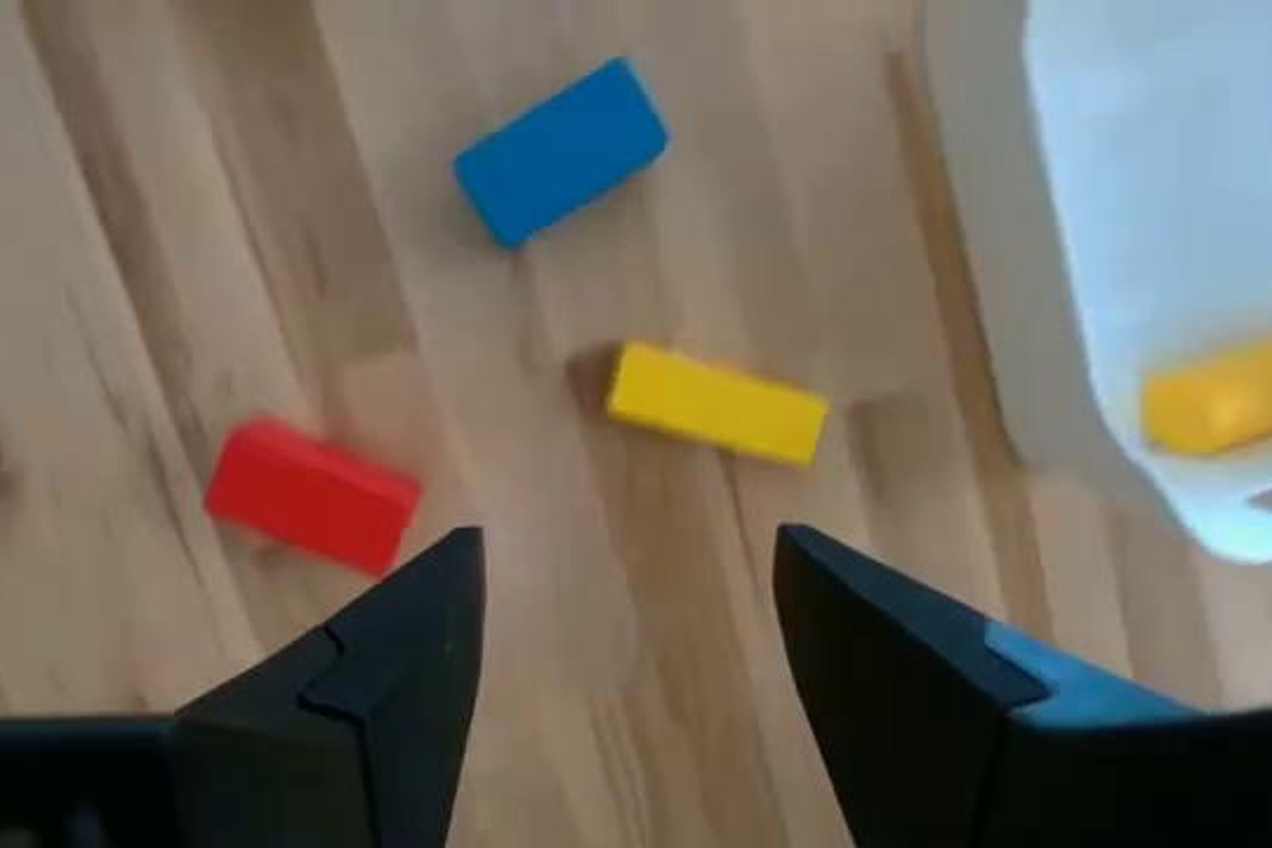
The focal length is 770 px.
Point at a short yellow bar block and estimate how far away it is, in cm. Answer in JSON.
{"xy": [717, 401], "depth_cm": 25.3}
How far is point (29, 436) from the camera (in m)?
0.251
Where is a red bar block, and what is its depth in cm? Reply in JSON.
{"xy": [312, 495], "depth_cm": 23.4}
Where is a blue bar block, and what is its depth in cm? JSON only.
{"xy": [559, 151], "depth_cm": 22.5}
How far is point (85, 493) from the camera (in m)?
0.254
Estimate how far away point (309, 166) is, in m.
0.247
